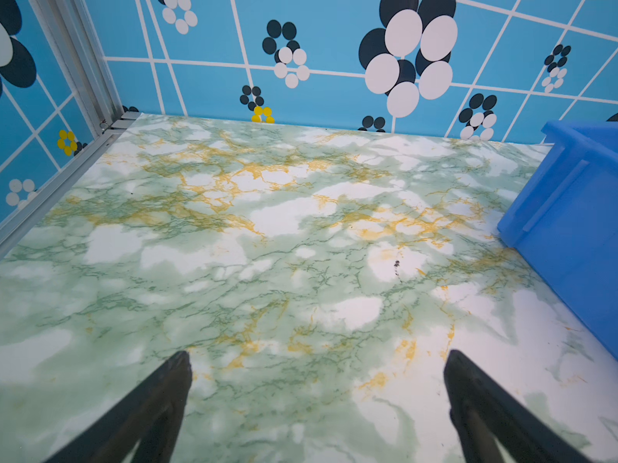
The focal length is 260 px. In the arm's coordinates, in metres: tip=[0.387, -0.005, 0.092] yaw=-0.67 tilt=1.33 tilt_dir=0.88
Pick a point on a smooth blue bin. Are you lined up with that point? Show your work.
Smooth blue bin: at (587, 220)
Going straight down, the gripper lands at: (291, 431)
Offset right in the image ≈ 0.226 m
Offset up in the image ≈ 0.118 m
Image right, in the arm's axes = (cos(yaw), sin(yaw)) = (cos(-0.67), sin(-0.67)) = (0.784, -0.621)
Image up, in the arm's axes = (-sin(yaw), cos(yaw)) = (0.621, 0.784)
Move = offset right * image right + offset up * image up = 0.226 * (0.784, -0.621) + 0.118 * (0.621, 0.784) = (0.250, -0.048) m
Target = tip + move = (0.387, -0.005) + (0.250, -0.048) = (0.637, -0.053) m
Distance to move = sqrt(0.250^2 + (-0.048)^2) = 0.255 m
Lined up (within 0.02 m)? 0.255 >= 0.02, so no
